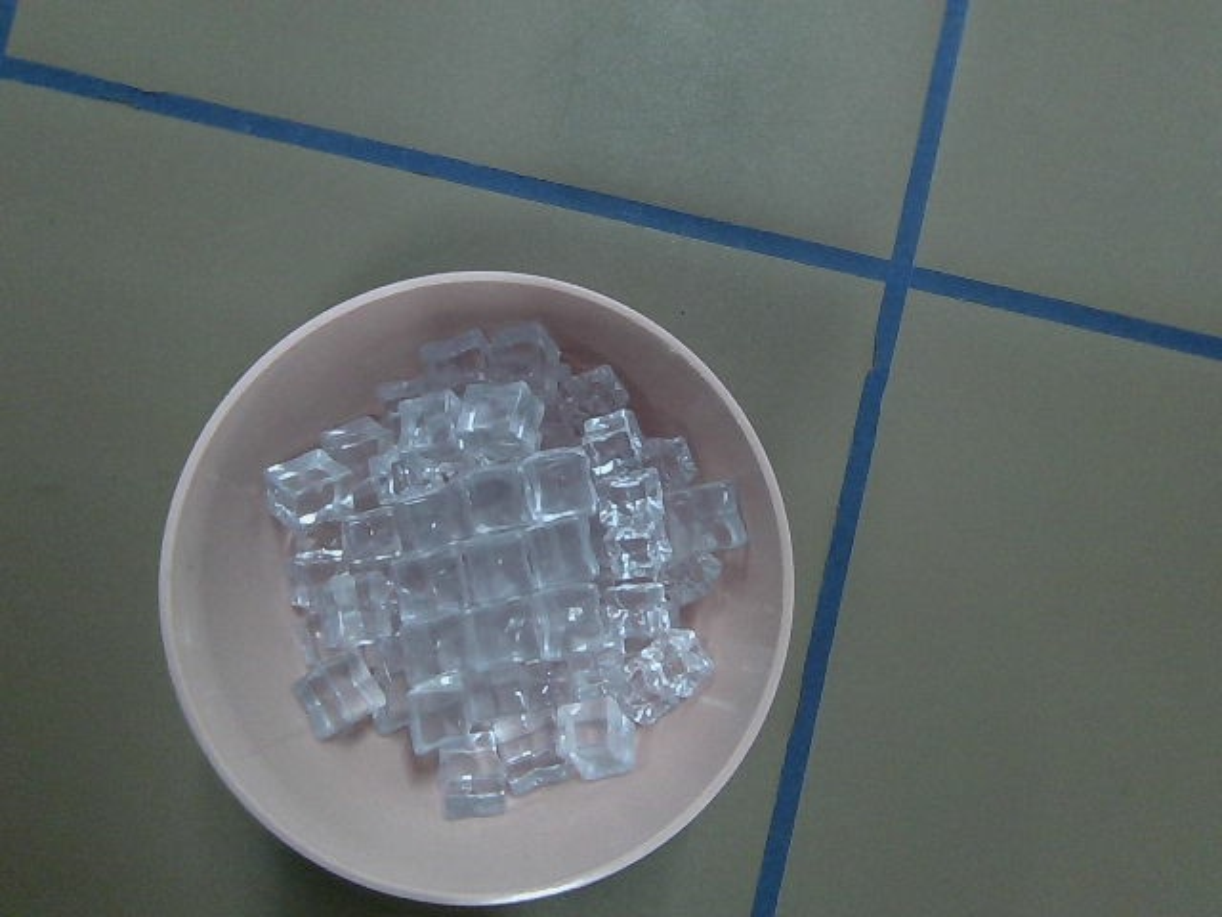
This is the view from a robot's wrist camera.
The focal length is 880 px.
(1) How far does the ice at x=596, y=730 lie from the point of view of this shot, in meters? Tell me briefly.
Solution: The ice at x=596, y=730 sits about 0.329 m away.
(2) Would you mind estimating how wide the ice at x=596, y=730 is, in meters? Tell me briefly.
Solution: That'd be about 0.028 m.
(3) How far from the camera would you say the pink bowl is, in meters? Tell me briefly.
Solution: It's roughly 0.311 m from the lens.
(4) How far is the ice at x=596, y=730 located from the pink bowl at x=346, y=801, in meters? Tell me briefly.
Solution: About 0.092 m apart.
